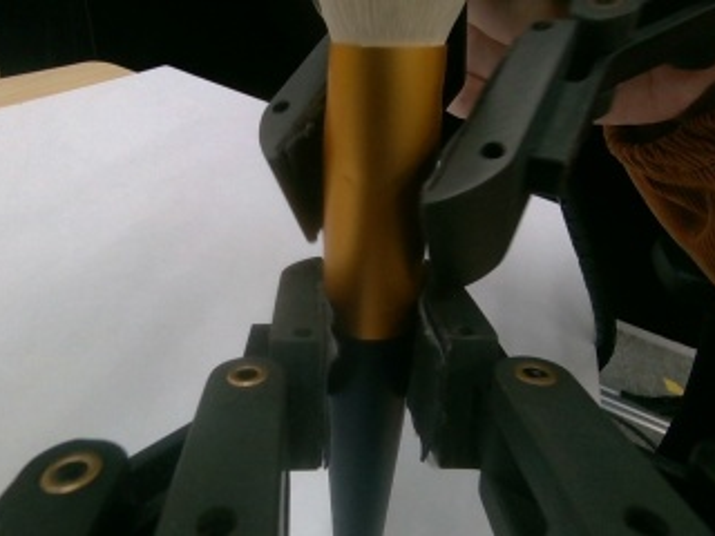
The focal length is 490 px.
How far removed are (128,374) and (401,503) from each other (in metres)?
0.135

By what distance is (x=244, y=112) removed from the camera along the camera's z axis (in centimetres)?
50.4

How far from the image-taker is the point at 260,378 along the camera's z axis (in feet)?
0.218

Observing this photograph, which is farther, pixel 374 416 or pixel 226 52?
pixel 226 52

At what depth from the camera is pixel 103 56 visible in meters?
1.251

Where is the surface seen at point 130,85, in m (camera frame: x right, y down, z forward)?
(-0.237, -0.191, 0.487)

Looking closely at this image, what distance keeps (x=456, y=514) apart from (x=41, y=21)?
141.4cm

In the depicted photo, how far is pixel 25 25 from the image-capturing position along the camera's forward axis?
1097 mm

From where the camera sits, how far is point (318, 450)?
7.7 cm

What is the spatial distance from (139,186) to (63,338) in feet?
0.507

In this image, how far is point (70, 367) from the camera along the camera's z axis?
0.692ft

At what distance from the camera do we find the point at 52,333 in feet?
0.727

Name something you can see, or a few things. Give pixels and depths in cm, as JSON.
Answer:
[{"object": "ferrule", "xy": [380, 168], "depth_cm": 7.4}]

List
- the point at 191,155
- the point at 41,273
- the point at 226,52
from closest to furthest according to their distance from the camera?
1. the point at 41,273
2. the point at 191,155
3. the point at 226,52

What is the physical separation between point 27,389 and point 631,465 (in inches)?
8.86

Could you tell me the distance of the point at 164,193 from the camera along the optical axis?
0.345 m

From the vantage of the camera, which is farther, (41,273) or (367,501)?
(41,273)

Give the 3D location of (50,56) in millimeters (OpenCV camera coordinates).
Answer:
(-790, -544, 1177)
